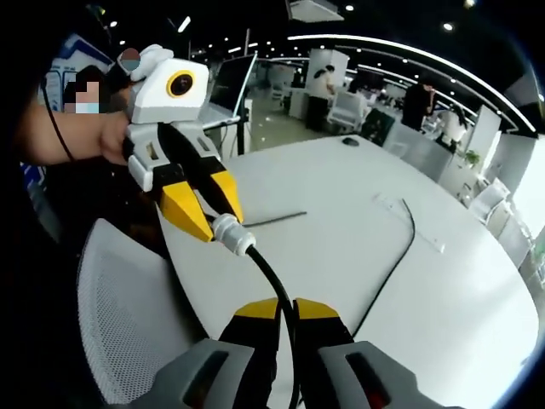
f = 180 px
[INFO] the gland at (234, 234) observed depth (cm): 12.1
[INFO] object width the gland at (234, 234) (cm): 2.0
